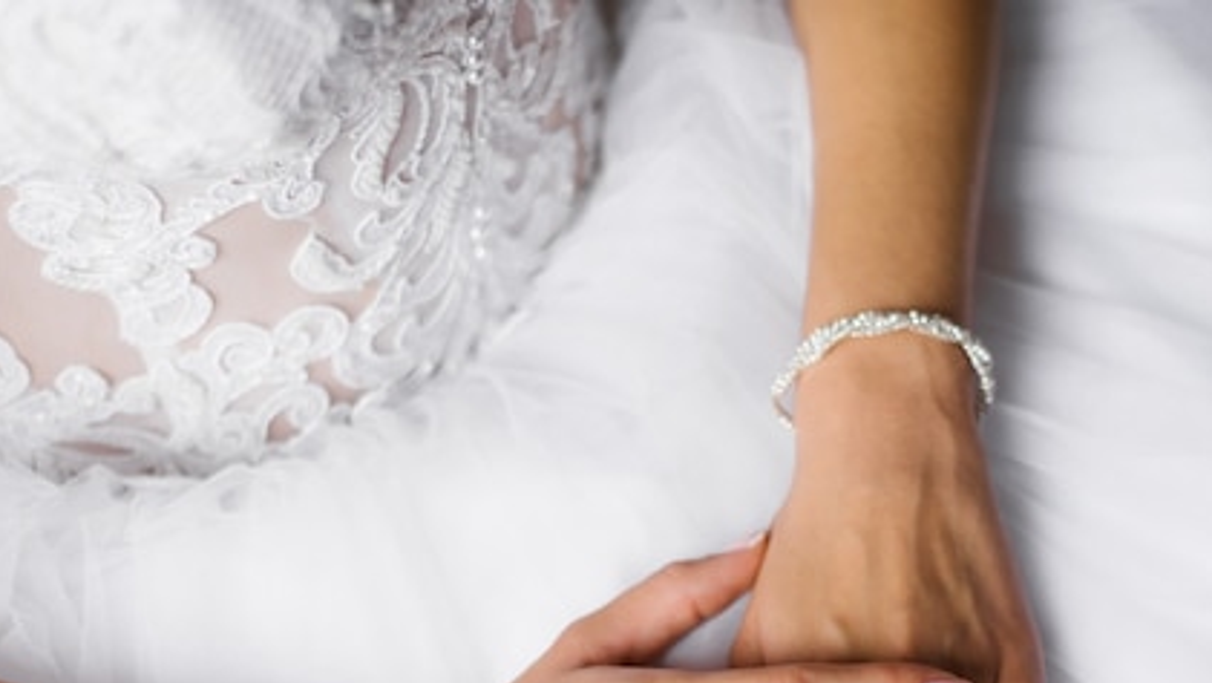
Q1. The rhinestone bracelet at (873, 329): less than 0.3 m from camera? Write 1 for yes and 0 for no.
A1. 0

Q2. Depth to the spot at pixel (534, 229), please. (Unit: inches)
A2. About 29.3 in.

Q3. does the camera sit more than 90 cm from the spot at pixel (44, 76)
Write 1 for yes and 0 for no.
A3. 0

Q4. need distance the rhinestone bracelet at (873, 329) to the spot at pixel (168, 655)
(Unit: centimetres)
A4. Straight line: 21.2 cm.

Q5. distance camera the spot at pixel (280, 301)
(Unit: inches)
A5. 27.6 in from the camera.

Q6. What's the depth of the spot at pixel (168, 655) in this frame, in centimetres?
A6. Depth: 66.7 cm.

